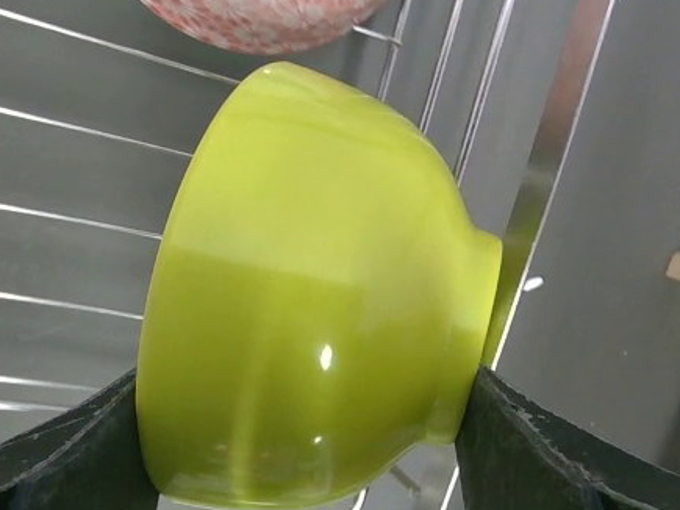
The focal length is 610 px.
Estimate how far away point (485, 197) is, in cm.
28.2
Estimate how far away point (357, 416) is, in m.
0.11
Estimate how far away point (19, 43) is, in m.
0.21
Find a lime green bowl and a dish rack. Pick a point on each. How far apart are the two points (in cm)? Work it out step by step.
Lime green bowl: pixel (325, 276), depth ~ 10.7 cm
Dish rack: pixel (21, 116), depth ~ 21.6 cm
Gap in the image plane ~ 12.3 cm
Depth gap = 21.6 - 10.7 = 10.9 cm
Straight-line distance = sqrt(gap in the image plane**2 + depth gap**2) = sqrt(12.3**2 + 10.9**2) = 16.4 cm
